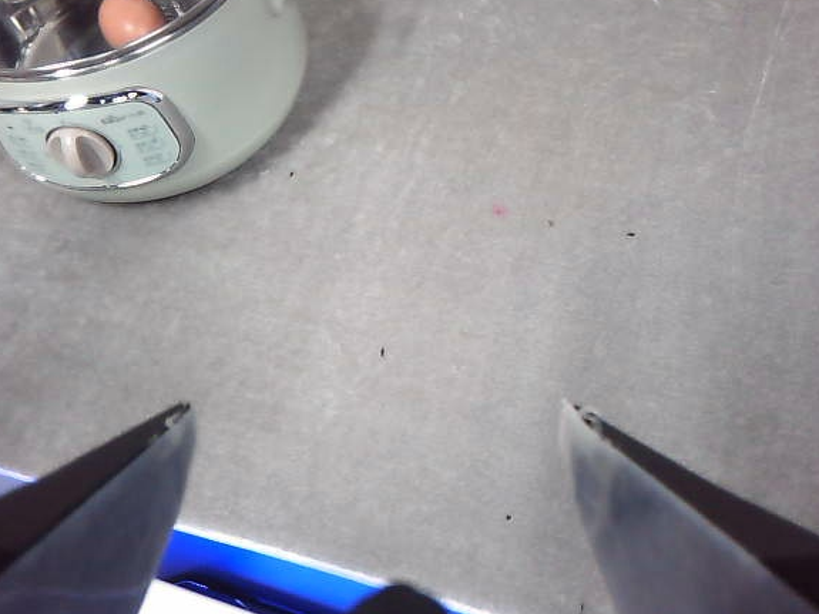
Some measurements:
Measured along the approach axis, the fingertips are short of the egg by 380 mm.
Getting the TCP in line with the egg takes 184 mm left and 91 mm up.
